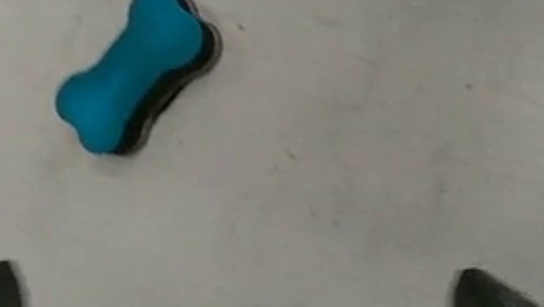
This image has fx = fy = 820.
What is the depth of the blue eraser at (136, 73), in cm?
34.1
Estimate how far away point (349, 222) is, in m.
0.32
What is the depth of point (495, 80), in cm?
29.7
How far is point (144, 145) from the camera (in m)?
0.35
